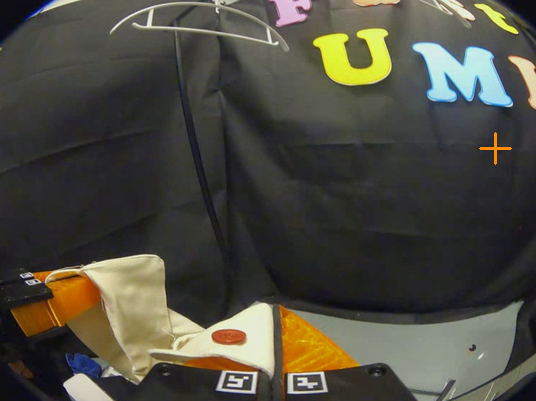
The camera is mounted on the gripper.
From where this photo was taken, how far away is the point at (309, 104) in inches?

30.8 in

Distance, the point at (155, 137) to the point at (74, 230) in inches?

19.1 in

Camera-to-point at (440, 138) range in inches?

22.8 in

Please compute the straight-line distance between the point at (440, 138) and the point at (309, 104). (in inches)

19.4 in

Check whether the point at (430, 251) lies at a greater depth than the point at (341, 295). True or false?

false

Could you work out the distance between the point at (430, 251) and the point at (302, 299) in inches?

25.4 in

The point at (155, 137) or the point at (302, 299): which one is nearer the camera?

the point at (155, 137)

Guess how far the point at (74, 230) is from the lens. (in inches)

22.7 in

